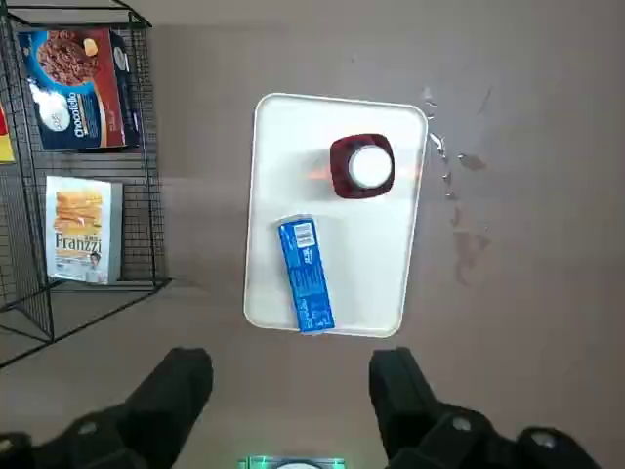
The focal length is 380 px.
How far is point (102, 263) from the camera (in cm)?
57.3
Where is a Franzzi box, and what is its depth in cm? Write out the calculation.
Location: (80, 230)
Opposite edges: (82, 281), (84, 178)
Span in the image = sqrt((84 - 82)^2 + (281 - 178)^2) = 103 px
Actual span: about 15.7 cm
Depth = focal length * actual span / span in the image = 380 * 15.7 / 103 = 57.9 cm
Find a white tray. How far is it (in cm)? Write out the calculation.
Location: (293, 148)
Opposite edges: (321, 333), (343, 99)
Span in the image = sqrt((343 - 321)^2 + (333 - 99)^2) = 235 px
Actual span: about 36.1 cm
Depth = focal length * actual span / span in the image = 380 * 36.1 / 235 = 58.4 cm
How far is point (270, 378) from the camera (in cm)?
66.4
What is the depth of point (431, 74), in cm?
57.0
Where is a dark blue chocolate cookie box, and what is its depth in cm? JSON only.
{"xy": [80, 88], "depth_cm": 51.0}
